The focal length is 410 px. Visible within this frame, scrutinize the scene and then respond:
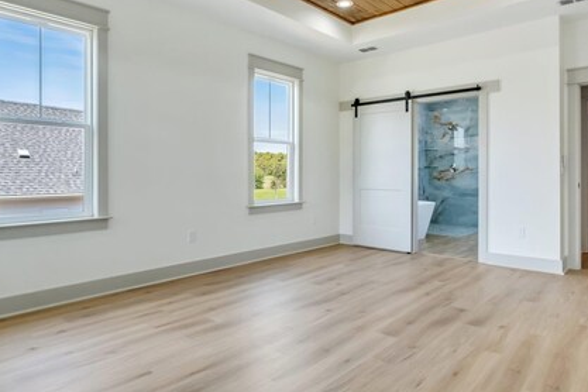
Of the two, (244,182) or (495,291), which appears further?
(244,182)

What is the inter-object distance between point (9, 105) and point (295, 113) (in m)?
3.30

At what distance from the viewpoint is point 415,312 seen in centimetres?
323

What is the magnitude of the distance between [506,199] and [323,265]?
2.23 metres

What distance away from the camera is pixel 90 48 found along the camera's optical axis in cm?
355

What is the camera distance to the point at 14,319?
305cm

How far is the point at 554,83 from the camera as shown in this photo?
4298 millimetres

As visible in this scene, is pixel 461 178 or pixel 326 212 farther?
pixel 461 178

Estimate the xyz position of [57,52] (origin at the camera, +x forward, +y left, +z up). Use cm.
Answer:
(337, 198, 120)

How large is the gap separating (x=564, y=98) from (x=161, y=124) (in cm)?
432

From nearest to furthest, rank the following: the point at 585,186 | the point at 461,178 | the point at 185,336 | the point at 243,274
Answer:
the point at 185,336, the point at 243,274, the point at 585,186, the point at 461,178

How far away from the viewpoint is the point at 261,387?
2.11 m

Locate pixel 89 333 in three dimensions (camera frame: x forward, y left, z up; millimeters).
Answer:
(2806, 1373, -917)

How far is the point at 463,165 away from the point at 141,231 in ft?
19.4

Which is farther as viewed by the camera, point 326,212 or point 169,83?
point 326,212

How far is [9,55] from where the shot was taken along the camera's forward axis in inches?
123

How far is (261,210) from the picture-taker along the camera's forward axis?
5.09 metres

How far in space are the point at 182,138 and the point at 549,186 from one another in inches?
154

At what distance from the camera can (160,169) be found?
13.3ft

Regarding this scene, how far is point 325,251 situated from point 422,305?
93.5 inches

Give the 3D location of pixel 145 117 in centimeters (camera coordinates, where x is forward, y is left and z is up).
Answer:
(389, 142, 76)

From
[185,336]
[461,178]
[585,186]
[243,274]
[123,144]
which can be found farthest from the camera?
[461,178]

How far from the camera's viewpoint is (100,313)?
10.5 feet
